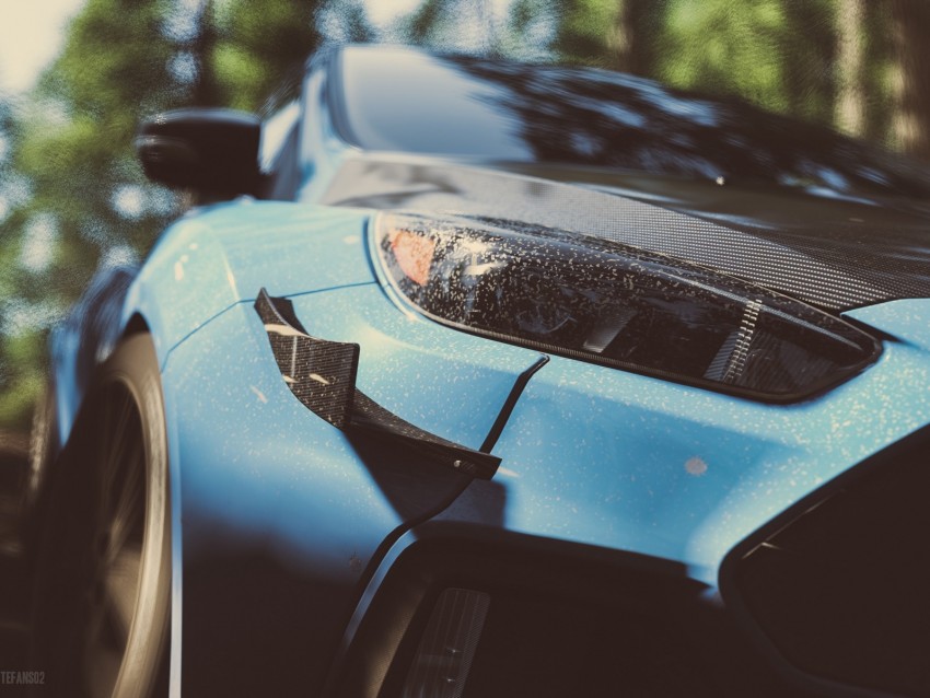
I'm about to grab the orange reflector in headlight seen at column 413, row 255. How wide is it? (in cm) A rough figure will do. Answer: about 5 cm
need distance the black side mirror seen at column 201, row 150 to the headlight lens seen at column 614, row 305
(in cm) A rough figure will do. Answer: about 137 cm
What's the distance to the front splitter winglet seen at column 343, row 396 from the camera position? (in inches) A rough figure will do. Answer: about 73 in
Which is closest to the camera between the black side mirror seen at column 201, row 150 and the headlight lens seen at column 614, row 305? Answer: the headlight lens
